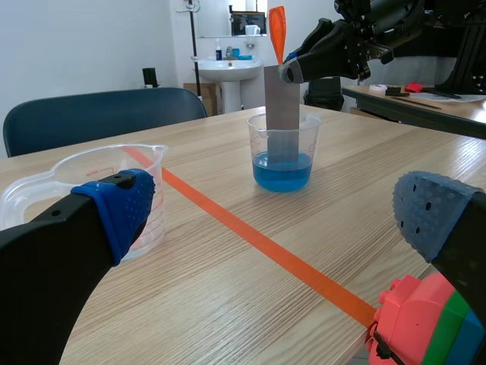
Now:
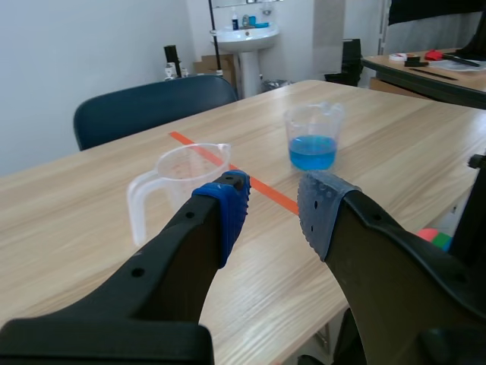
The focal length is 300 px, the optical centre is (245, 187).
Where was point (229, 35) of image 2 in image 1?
[212, 64]
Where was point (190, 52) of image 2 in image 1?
[172, 81]
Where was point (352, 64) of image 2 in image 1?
[332, 100]
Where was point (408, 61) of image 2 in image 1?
[389, 91]
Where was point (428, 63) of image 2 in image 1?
[409, 94]
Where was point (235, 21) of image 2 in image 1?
[219, 52]
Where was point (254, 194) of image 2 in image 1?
[203, 217]
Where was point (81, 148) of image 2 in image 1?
[9, 155]
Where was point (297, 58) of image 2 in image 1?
hidden
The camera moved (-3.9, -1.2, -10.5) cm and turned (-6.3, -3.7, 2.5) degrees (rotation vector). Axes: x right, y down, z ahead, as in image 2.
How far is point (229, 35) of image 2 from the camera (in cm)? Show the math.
Same point in image 1: (212, 64)
Lens distortion: small
Without the rotation = (212, 64) rotated by (6.3, 3.7, -2.5) degrees = (224, 26)
Shift in y = 26 − 35 = -9 px, too small to triangulate
Estimated depth ≈ 243.9 cm
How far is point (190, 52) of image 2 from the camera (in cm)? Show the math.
Same point in image 1: (172, 81)
Lens distortion: small
Without the rotation = (172, 81) rotated by (6.3, 3.7, -2.5) degrees = (184, 47)
Shift in x = 184 − 190 = -6 px, too small to triangulate
Estimated depth ≈ 268.5 cm
